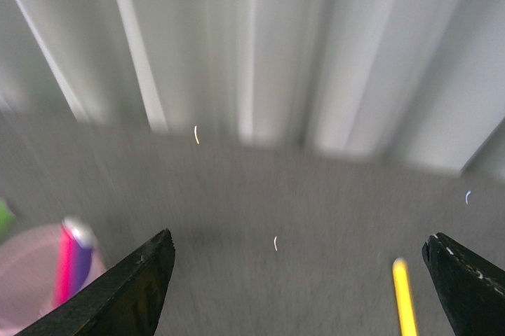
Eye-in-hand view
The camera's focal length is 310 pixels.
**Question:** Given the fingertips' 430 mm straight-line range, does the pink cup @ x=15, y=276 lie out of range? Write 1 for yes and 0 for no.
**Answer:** 0

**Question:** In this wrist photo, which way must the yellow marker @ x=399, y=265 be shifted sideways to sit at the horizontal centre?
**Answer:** left

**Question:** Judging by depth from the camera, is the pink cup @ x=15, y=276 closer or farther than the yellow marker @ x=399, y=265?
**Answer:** closer

